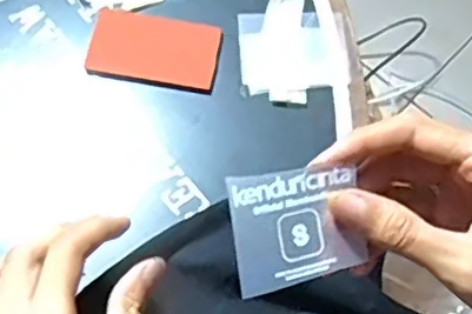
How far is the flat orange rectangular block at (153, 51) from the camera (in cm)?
47.5
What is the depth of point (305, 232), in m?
0.309
